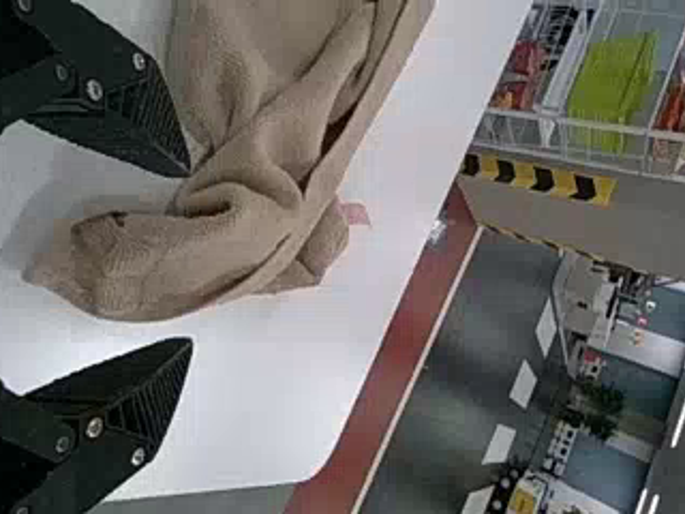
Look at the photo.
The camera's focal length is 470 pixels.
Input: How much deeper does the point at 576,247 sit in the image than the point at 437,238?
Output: 39 cm
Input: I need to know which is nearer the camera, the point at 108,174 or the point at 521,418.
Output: the point at 108,174
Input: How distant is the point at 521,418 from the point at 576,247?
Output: 566 cm
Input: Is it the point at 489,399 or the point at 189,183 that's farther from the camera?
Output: the point at 489,399
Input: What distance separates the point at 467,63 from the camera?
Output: 53 cm
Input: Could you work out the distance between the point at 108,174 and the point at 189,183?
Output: 5 cm
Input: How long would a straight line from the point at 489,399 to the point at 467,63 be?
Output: 512 cm
